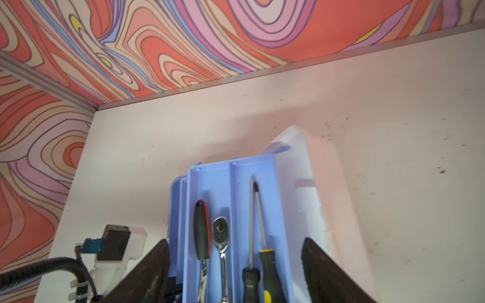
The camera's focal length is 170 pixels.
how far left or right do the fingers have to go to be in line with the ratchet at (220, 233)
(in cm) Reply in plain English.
The left/right gap between the gripper fingers and the ratchet at (220, 233) measures 1.5 cm left.
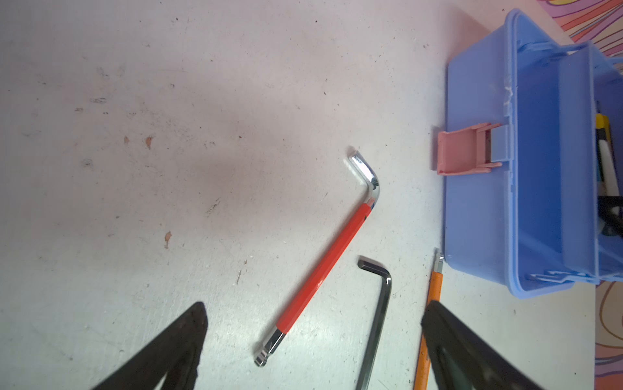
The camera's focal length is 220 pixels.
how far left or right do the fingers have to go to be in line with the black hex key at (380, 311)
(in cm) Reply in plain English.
The left/right gap between the gripper fingers and the black hex key at (380, 311) measures 7.0 cm right.
